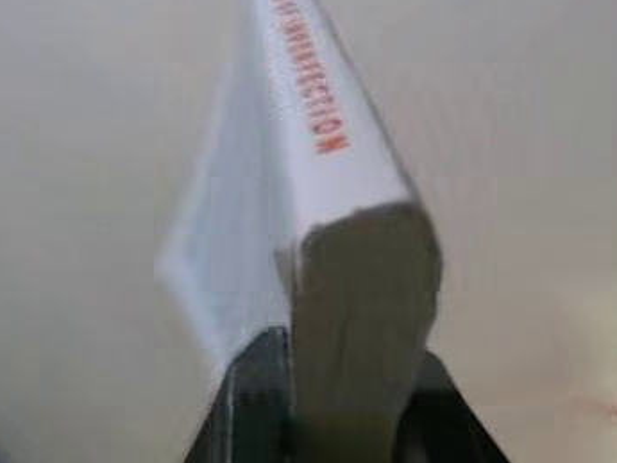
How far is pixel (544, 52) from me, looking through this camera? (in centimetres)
Around 85.1 centimetres.
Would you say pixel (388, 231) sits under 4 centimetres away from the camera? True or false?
False.
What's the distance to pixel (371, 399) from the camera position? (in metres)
Around 0.072 metres.
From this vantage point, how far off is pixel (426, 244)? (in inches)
Around 2.6 inches.
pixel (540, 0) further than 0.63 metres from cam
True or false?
True.
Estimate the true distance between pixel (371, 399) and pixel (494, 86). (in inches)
Around 33.4 inches.
